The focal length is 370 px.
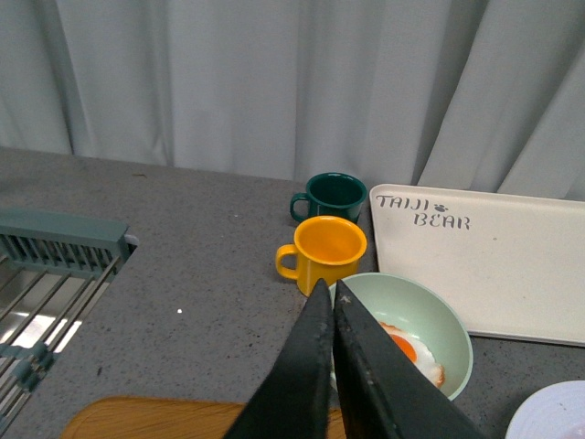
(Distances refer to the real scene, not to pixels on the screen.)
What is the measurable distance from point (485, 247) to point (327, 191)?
8.88 inches

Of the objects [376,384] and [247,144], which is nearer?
[376,384]

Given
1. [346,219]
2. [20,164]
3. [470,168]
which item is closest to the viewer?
[346,219]

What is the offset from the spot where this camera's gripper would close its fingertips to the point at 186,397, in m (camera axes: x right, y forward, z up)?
(-0.099, 0.205, -0.127)

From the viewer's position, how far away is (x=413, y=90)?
480 millimetres

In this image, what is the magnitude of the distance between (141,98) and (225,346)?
1.354 feet

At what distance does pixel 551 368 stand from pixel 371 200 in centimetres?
29.0

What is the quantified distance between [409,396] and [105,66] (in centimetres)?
60.0

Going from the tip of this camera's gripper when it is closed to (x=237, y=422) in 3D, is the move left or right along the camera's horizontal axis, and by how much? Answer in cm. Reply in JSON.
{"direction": "left", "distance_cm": 1.9}

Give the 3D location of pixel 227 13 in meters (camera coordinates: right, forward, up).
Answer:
(-0.082, 0.461, 0.269)

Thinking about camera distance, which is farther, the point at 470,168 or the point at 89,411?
the point at 470,168

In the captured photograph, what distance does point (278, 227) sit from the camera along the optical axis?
0.503 m

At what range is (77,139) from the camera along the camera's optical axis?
63.9cm

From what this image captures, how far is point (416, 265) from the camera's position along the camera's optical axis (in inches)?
17.86

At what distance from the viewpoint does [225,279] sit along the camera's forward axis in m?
0.419

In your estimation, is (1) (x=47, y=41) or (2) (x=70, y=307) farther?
(1) (x=47, y=41)

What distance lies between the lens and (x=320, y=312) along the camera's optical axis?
82 mm

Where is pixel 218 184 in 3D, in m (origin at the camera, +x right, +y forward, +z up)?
(-0.119, 0.590, 0.066)

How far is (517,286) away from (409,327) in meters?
0.178

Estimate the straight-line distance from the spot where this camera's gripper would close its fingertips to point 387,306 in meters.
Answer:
0.277

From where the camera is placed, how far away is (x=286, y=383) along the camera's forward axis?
0.063 meters

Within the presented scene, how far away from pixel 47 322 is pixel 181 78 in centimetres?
36.8

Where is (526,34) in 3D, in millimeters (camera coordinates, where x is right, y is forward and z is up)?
(273, 421, 222)

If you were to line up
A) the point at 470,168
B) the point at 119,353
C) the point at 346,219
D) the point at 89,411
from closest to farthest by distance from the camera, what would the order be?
the point at 89,411 < the point at 119,353 < the point at 346,219 < the point at 470,168

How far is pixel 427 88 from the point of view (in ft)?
1.566

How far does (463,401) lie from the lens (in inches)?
12.55

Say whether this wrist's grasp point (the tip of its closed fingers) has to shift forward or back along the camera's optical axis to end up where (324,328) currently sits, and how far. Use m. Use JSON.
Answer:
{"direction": "back", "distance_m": 0.025}
